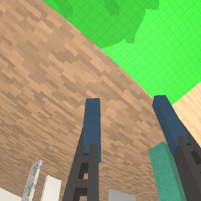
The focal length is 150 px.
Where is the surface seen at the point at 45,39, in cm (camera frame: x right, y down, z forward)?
(-37.2, -40.0, 92.5)

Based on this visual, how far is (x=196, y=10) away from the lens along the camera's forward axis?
0.391 feet

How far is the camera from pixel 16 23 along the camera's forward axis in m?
0.848

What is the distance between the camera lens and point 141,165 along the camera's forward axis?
1.838 meters

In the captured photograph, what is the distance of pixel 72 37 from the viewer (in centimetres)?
92.1

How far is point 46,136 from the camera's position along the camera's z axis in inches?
58.95

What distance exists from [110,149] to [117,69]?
0.924 meters

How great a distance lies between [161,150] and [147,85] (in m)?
1.531

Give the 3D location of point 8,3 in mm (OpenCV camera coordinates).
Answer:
(-627, -632, 758)

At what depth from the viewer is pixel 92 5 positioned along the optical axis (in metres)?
0.123

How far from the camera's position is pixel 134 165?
182.0 centimetres

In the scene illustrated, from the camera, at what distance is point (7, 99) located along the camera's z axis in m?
1.228

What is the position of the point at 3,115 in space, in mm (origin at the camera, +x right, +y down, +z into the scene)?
(-983, 174, 1355)

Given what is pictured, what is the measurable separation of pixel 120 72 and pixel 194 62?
0.926 meters

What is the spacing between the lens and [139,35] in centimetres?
14.0
